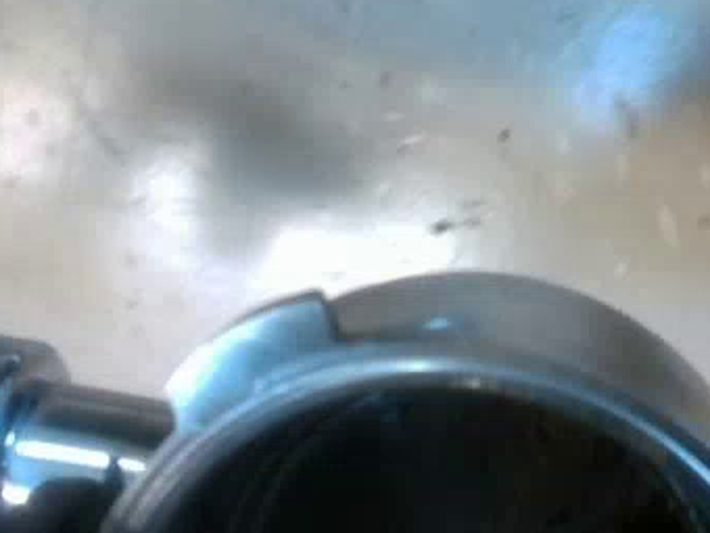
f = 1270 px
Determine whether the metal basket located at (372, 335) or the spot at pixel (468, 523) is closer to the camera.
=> the metal basket located at (372, 335)
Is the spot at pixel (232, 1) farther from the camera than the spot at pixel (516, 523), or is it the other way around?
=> the spot at pixel (232, 1)
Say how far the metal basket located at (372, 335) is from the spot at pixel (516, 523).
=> 3.8 cm
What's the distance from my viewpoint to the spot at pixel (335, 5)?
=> 29.8 cm
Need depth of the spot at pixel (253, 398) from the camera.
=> 9.6 cm
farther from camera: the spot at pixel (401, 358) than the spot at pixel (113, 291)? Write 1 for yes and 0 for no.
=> 0
